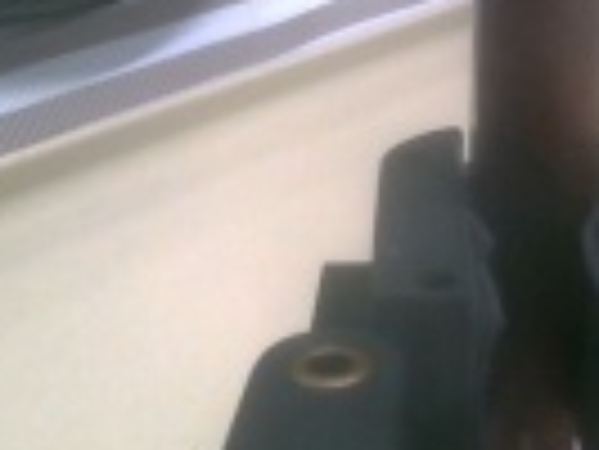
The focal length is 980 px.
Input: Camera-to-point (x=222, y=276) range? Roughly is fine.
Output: 241 millimeters from the camera.
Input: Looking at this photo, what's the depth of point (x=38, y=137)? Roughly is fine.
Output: Maybe 249 millimeters.
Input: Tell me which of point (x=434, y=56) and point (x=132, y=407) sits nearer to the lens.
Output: Point (x=132, y=407) is closest.
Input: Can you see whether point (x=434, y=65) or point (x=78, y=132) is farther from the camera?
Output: I'd go with point (x=434, y=65).
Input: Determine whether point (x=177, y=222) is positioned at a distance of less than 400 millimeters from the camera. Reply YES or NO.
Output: YES
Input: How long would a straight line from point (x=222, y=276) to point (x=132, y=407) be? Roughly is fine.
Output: Close to 41 millimeters.
